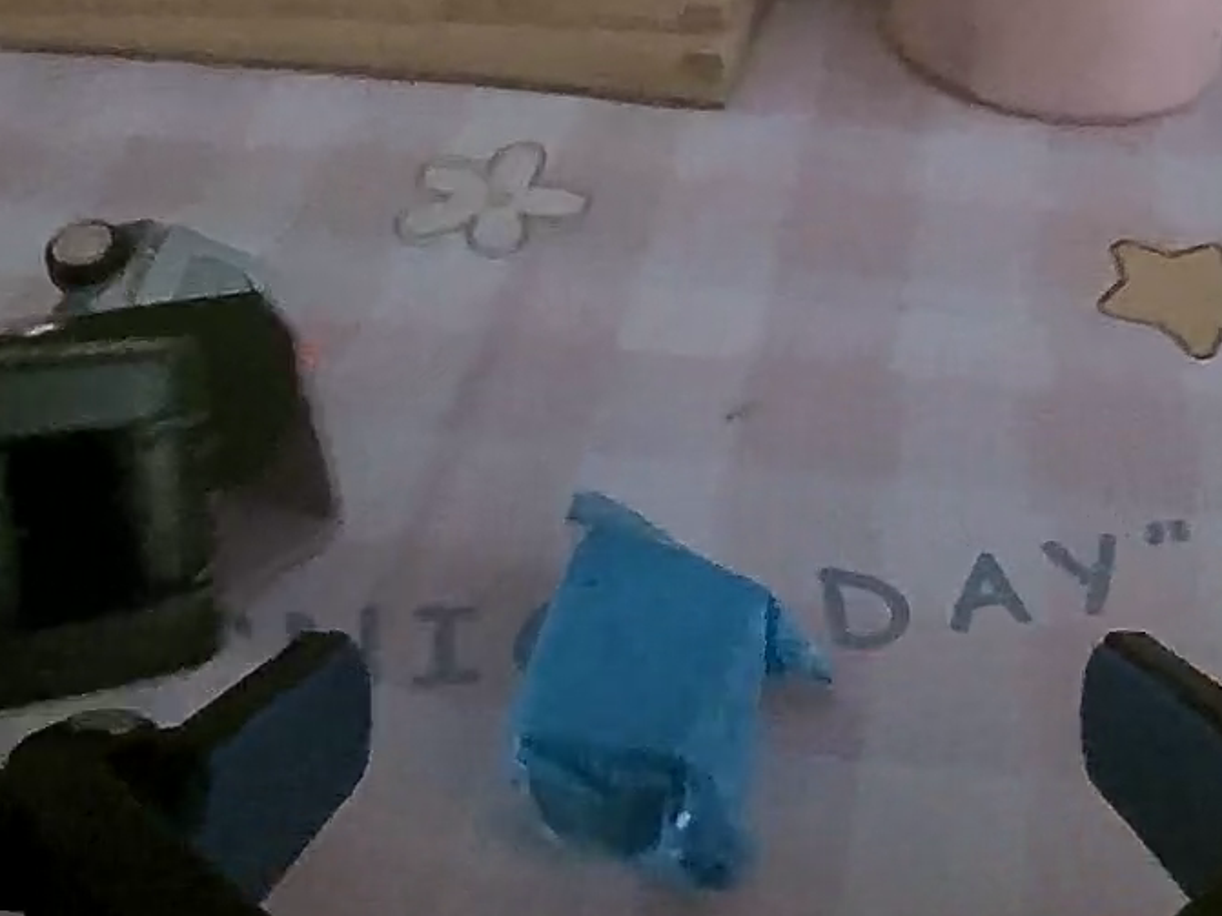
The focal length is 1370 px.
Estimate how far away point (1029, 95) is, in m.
0.293
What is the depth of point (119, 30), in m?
0.319
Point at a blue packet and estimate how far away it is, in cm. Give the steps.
Pixel: (651, 660)
Opposite edges: (585, 844), (712, 564)
Size in pixels = sqrt((712 - 585)**2 + (844 - 564)**2) = 307 px
True size ~ 4.0 cm
Distance from the camera = focal length * true size / size in pixels = 1370 * 4.0 / 307 = 17.9 cm
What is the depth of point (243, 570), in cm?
20.1
